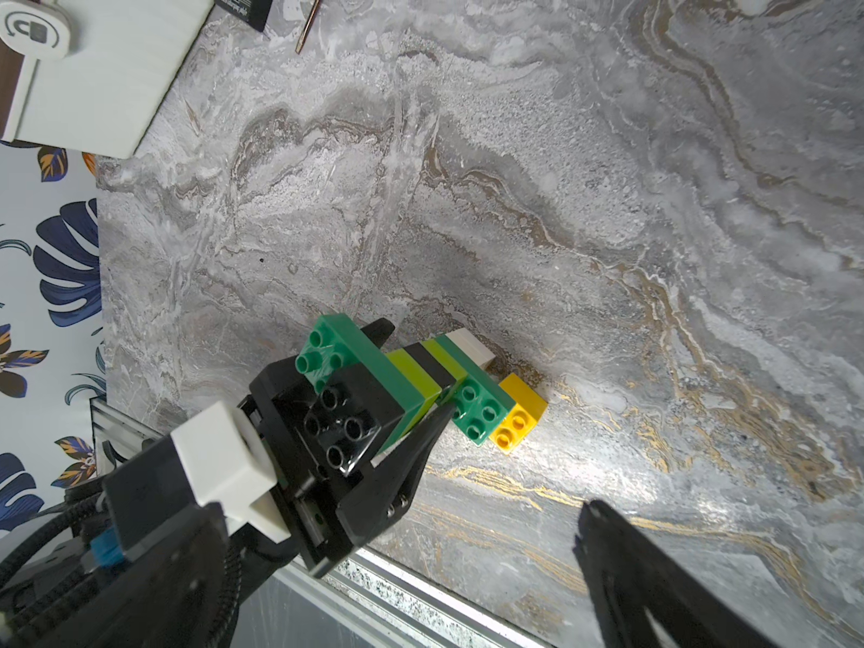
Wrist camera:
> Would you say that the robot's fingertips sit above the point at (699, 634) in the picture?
Yes.
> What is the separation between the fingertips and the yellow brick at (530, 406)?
About 0.161 metres.
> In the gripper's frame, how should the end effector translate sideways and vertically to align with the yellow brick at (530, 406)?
0.077 metres to the right and 0.066 metres down.
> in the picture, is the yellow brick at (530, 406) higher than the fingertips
Yes.
